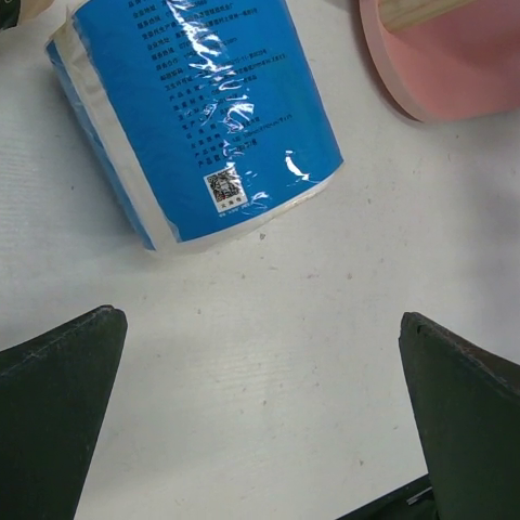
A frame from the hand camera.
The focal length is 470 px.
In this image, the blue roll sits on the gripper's left.
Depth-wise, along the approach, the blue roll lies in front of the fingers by 7.6 cm.
